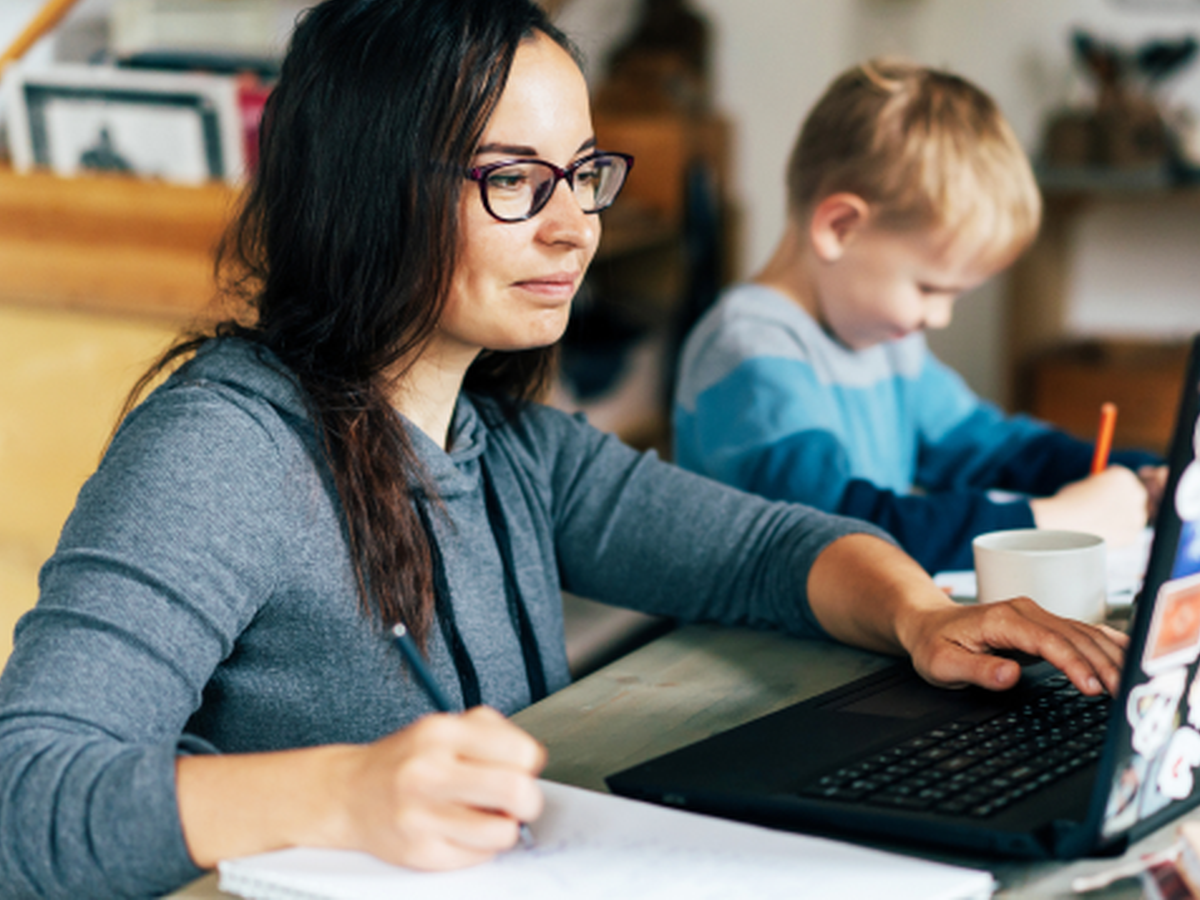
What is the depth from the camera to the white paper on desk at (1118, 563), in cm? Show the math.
Edge pixels: (935, 583), (1153, 536)
Physical size parallel to the image plane ≈ 17.8 cm
Size in pixels = sqrt((1153 - 935)^2 + (583 - 536)^2) = 223 px
Focal length ≈ 1500 px
Distance from the camera = focal length * physical size / size in pixels = 1500 * 17.8 / 223 = 119.7 cm
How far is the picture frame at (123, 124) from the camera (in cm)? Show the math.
Edge pixels: (7, 115), (243, 130)
Physical size parallel to the image plane ≈ 32.3 cm
Size in pixels = sqrt((243 - 7)^2 + (130 - 115)^2) = 236 px
Distance from the camera = focal length * physical size / size in pixels = 1500 * 32.3 / 236 = 205.3 cm
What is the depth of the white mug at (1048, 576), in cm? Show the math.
Edge pixels: (975, 574), (1106, 575)
Physical size parallel to the image plane ≈ 8.7 cm
Size in pixels = sqrt((1106 - 975)^2 + (575 - 574)^2) = 131 px
Distance from the camera = focal length * physical size / size in pixels = 1500 * 8.7 / 131 = 99.6 cm
